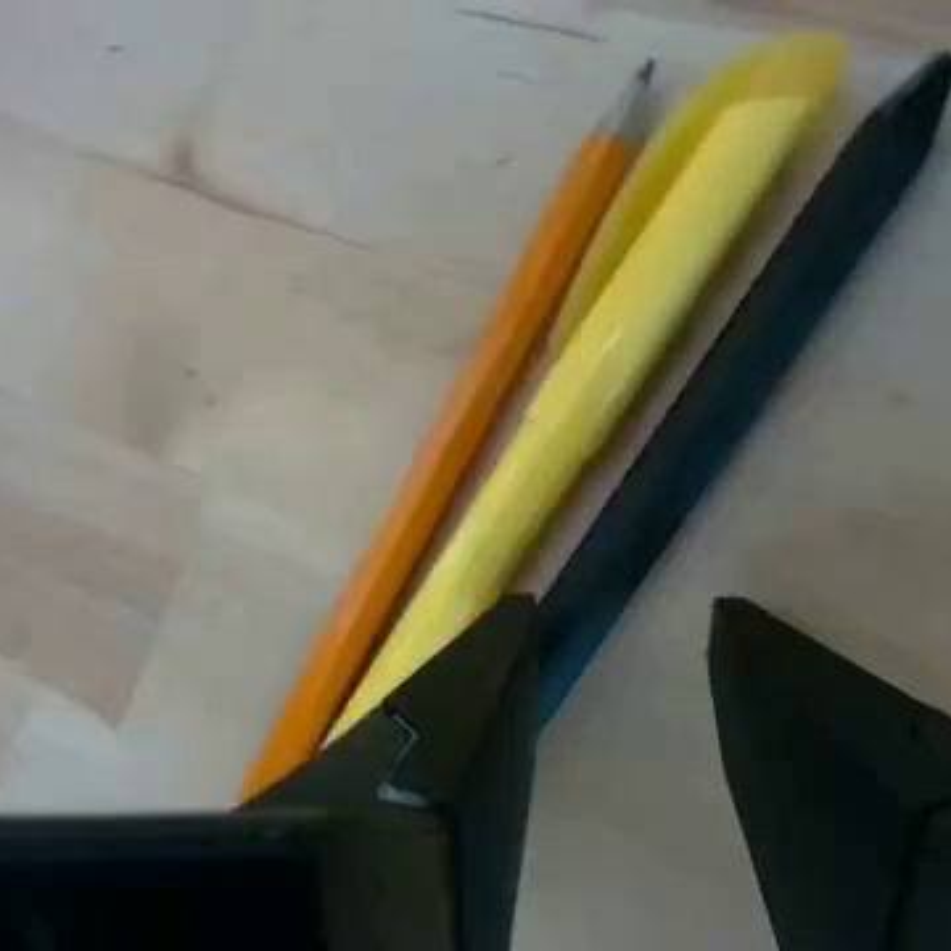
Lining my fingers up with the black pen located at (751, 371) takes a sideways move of 1.7 centimetres right.
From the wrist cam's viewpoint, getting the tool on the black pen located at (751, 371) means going up.
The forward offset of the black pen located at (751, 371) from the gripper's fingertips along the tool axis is 1.7 centimetres.
